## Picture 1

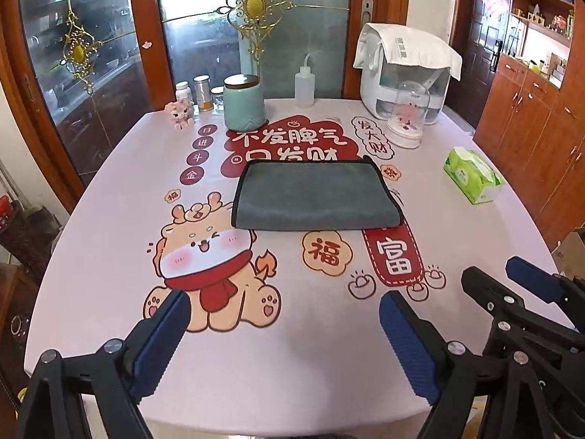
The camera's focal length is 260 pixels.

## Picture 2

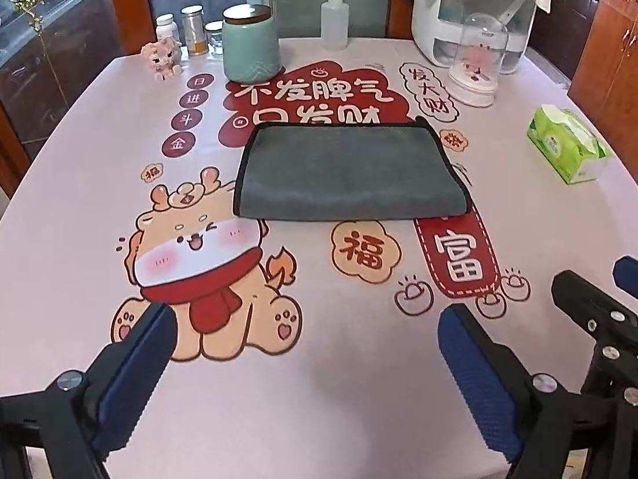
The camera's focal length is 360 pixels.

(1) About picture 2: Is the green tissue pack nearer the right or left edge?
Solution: right
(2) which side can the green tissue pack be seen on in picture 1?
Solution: right
